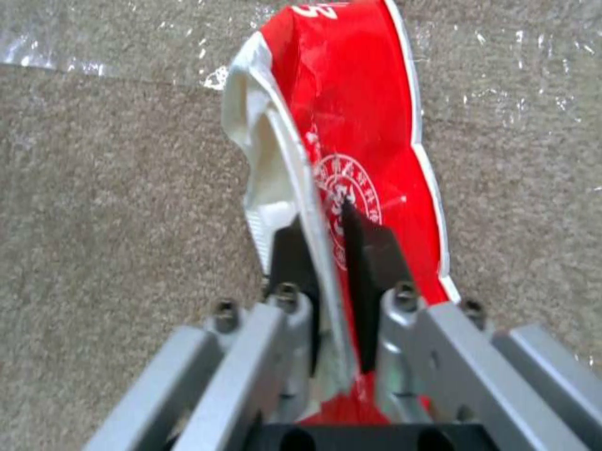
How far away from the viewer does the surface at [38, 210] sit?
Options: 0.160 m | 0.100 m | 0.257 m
0.160 m
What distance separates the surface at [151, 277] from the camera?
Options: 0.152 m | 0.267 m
0.152 m
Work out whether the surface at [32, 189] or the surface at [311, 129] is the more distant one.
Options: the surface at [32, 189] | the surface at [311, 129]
the surface at [32, 189]
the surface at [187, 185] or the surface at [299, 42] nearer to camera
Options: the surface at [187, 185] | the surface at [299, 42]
the surface at [299, 42]
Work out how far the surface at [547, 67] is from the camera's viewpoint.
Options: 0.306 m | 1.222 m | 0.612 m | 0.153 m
0.153 m
